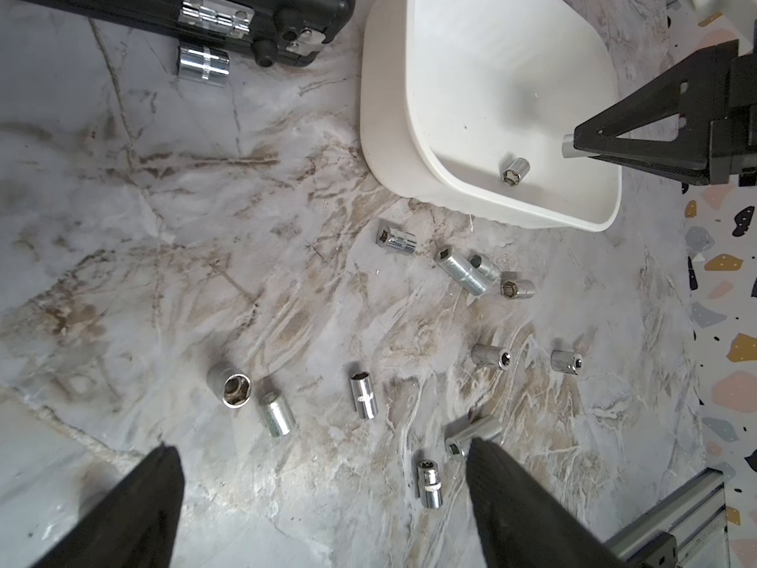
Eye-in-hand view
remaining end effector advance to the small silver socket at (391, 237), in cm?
Roughly 16.8 cm.
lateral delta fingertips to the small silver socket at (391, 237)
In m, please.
0.045 m to the right or so.
